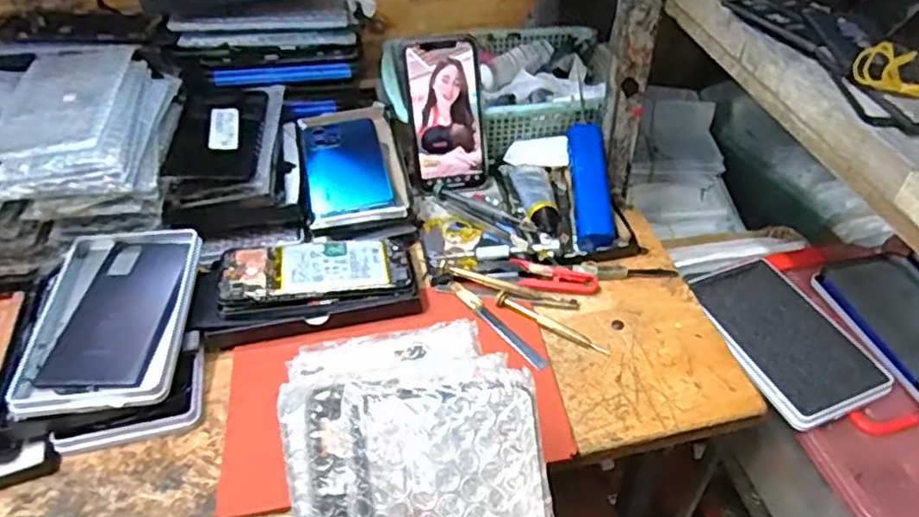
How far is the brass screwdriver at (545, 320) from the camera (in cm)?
57.5
